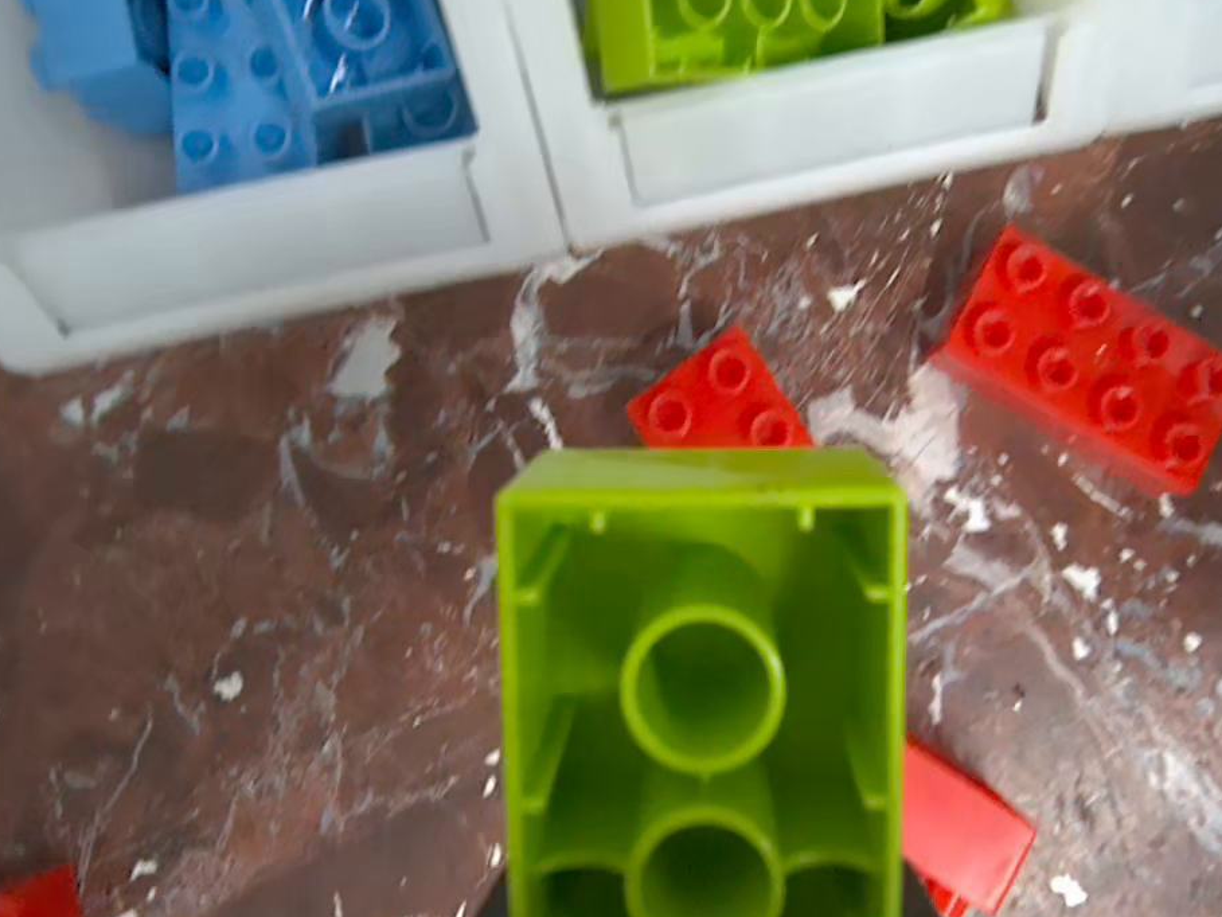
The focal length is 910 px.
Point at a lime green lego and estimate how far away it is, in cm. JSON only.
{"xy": [701, 578], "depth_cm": 7.3}
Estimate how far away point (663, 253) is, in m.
0.23
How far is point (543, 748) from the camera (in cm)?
7.5
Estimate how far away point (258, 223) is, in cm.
18.2
